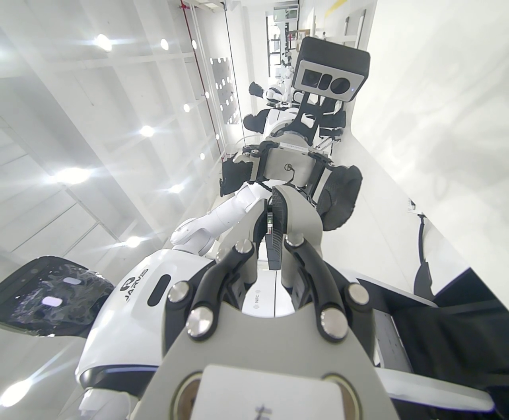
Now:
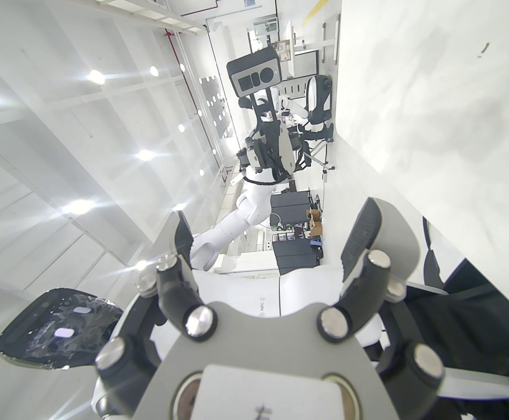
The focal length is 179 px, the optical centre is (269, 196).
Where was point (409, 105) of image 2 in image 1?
[442, 113]
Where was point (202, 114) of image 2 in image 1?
[209, 96]
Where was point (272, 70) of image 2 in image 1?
moved
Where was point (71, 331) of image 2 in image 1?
[59, 300]
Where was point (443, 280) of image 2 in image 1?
[434, 293]
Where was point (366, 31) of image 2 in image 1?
[403, 28]
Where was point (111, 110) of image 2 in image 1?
[116, 80]
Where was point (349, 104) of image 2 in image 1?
[370, 105]
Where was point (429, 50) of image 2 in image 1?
[475, 57]
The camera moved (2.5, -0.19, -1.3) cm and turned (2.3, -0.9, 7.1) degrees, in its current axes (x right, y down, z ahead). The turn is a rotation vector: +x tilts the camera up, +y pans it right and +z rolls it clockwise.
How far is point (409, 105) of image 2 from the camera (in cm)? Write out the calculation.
In image 1: (442, 113)
Lens distortion: small
Corrected for the turn = (442, 113) rotated by (-2.3, 0.9, -7.1) degrees = (433, 100)
Disparity in x = 433 − 409 = 24 px
Pixels from centre = 433 − 269 = 164 px
Depth = (focal length × move right − pixels from centre × move ahead) / disparity = (179 × 2.5 − 164 × (-1.3)) / 24 = (447.5 − (-213.2)) / 24 = 660.7 / 24 = 27.5 cm
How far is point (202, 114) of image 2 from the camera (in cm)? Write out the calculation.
In image 1: (209, 96)
Lens distortion: small
Corrected for the turn = (209, 96) rotated by (-2.3, 0.9, -7.1) degrees = (202, 113)
Disparity in y = 113 − 114 = -1 px, too small to triangulate
Estimated depth ≈ 642.9 cm
